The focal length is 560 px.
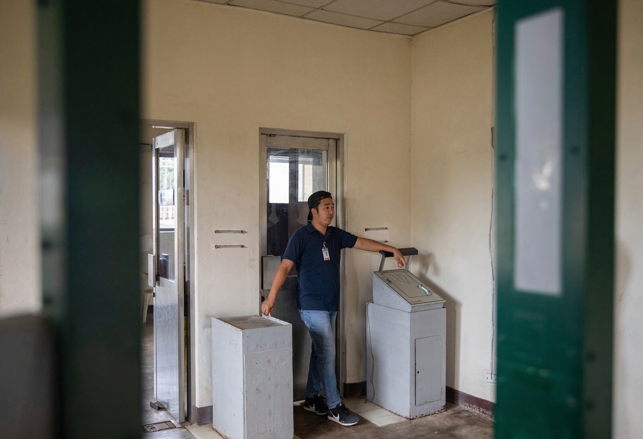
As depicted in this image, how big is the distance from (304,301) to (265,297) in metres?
0.36

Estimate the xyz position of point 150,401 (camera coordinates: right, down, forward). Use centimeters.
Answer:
(-136, 145, 445)

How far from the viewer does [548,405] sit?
26.8 inches

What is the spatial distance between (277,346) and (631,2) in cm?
292

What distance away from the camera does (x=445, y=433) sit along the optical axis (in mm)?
3826

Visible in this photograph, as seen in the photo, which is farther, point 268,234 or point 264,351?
point 268,234

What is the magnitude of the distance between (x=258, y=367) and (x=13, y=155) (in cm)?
194

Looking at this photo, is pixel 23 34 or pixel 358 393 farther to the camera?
pixel 358 393

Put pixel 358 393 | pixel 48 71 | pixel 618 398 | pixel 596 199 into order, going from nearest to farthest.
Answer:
pixel 48 71 < pixel 596 199 < pixel 618 398 < pixel 358 393

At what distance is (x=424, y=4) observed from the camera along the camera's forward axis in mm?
3990

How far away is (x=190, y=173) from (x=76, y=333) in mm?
3530

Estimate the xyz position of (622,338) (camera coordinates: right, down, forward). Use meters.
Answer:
(1.76, 0.70, 3.27)

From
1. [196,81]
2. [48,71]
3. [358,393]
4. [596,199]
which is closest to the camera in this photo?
[48,71]

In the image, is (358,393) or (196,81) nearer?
(196,81)

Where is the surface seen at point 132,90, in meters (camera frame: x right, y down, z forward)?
(-0.17, -0.11, 0.49)

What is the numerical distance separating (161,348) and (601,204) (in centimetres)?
414

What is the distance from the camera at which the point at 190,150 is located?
12.8 feet

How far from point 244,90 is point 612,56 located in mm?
3590

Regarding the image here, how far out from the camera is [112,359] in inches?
19.1

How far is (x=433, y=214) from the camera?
464cm

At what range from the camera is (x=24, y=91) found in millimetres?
3379

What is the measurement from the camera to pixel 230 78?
4.01 metres

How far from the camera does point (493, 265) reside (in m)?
4.11
